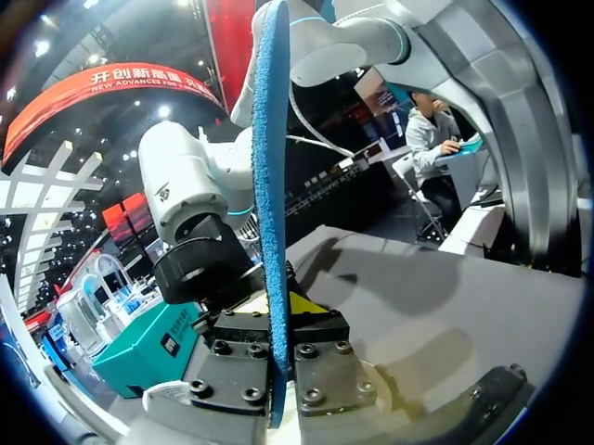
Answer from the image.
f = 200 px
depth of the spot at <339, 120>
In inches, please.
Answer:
106.1 inches
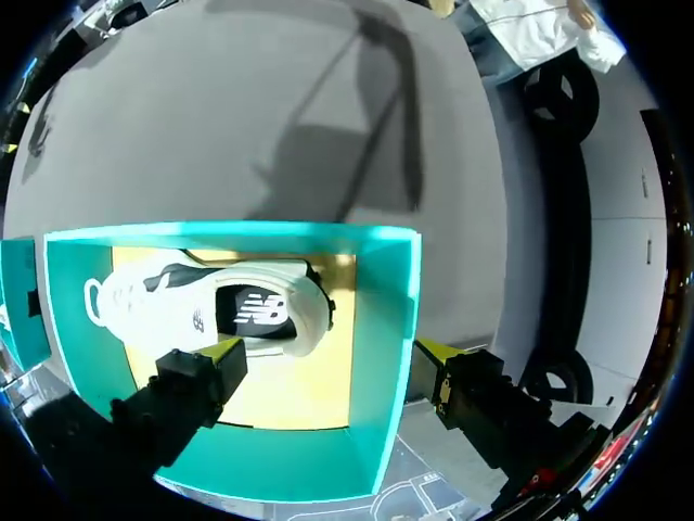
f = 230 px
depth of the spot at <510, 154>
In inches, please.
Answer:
13.0 inches
